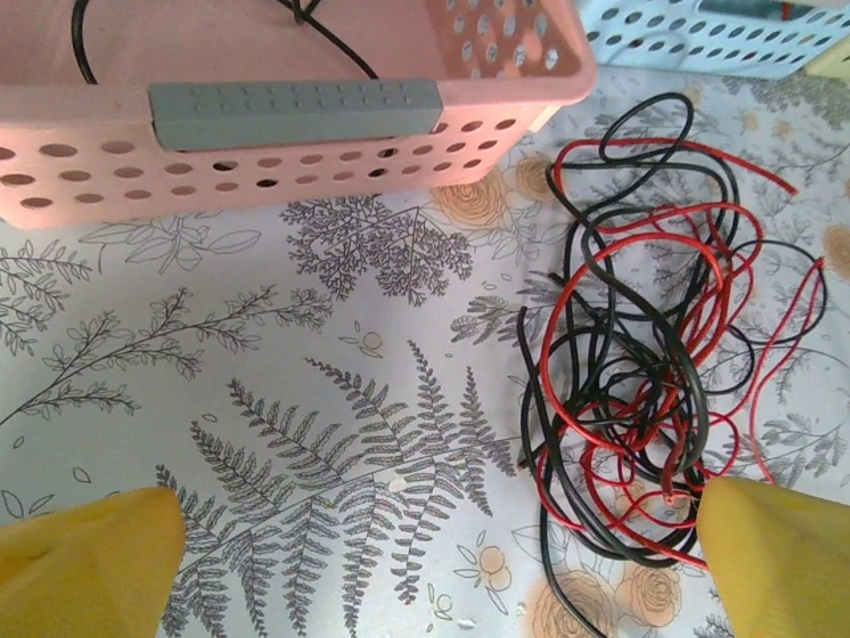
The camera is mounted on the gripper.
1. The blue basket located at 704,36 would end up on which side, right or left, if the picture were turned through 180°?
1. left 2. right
1
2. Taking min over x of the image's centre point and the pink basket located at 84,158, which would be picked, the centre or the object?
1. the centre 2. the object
2
